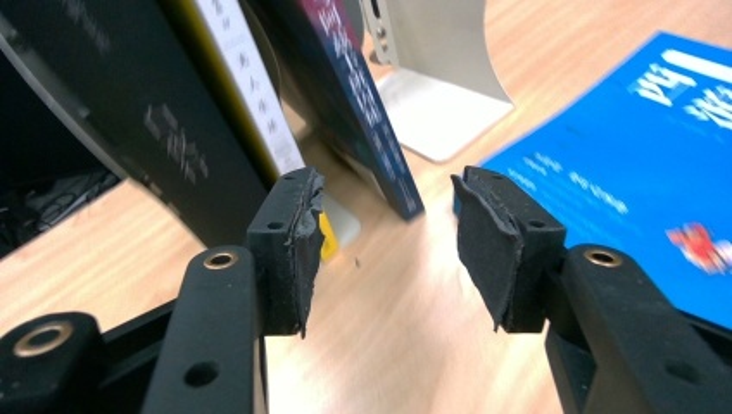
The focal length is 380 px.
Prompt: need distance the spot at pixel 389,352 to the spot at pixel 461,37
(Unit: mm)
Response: 240

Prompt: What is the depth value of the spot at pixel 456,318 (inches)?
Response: 7.7

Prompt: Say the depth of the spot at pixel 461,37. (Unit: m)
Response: 0.292

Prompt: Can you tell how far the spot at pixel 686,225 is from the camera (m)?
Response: 0.165

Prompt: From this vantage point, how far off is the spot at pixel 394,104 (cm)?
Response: 33.8

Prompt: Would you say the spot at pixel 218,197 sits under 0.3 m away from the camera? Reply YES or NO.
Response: YES

